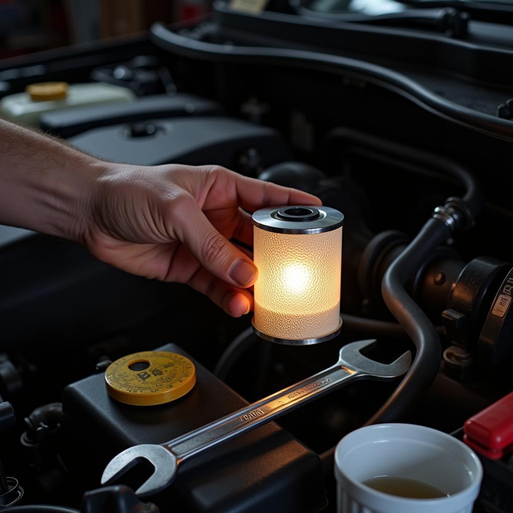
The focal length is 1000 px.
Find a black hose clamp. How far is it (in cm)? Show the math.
Location: (454, 214)
Opposite edges: (436, 207), (473, 224)
Apparent size = sqrt((473 - 436)^2 + (224 - 207)^2) = 41 px
Real size ≈ 3.1 cm
Distance = focal length * real size / apparent size = 1000 * 3.1 / 41 = 75.6 cm
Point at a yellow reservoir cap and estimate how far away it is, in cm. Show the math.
Location: (150, 377)
Opposite edges: (105, 381), (195, 373)
Apparent size = sqrt((195 - 105)^2 + (381 - 373)^2) = 90 px
Real size ≈ 6.2 cm
Distance = focal length * real size / apparent size = 1000 * 6.2 / 90 = 68.9 cm
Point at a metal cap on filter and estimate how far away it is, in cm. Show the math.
Location: (298, 219)
Opposite edges: (253, 219), (343, 219)
Apparent size = 343 - 253 = 90 px
Real size ≈ 6.1 cm
Distance = focal length * real size / apparent size = 1000 * 6.1 / 90 = 67.8 cm
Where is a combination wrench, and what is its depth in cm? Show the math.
Location: (250, 417)
Opposite edges: (101, 484), (409, 353)
Apparent size = sqrt((409 - 101)^2 + (484 - 353)^2) = 335 px
Real size ≈ 21.1 cm
Distance = focal length * real size / apparent size = 1000 * 21.1 / 335 = 63.0 cm
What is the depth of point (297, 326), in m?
0.689
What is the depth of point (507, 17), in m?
0.920
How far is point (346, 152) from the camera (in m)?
1.005
